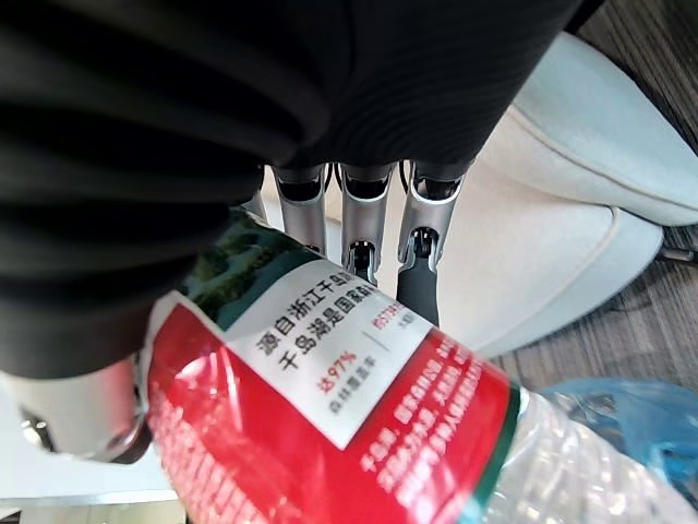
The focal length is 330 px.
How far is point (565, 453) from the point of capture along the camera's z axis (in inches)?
2.65

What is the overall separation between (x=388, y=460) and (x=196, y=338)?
0.154ft

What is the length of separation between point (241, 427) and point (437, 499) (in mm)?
39

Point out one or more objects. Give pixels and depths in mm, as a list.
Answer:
- label [360, 420]: 65 mm

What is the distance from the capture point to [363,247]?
0.472 feet

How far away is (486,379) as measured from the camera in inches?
2.88

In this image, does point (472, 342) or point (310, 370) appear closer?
point (310, 370)

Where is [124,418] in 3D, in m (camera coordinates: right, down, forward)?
(-0.048, 0.032, 0.074)

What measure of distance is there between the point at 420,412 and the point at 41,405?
73 millimetres

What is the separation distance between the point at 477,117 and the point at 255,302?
6.4 centimetres

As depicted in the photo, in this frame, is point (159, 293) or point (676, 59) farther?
point (676, 59)

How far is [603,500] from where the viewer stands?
0.062m

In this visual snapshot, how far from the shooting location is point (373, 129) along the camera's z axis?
0.235 feet

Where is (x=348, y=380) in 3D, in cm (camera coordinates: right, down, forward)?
(0.2, 2.2, 6.8)

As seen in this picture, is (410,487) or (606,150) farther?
(606,150)

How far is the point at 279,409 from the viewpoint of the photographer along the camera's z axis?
65 mm

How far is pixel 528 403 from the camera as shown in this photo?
72 millimetres

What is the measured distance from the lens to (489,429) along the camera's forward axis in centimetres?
6.7
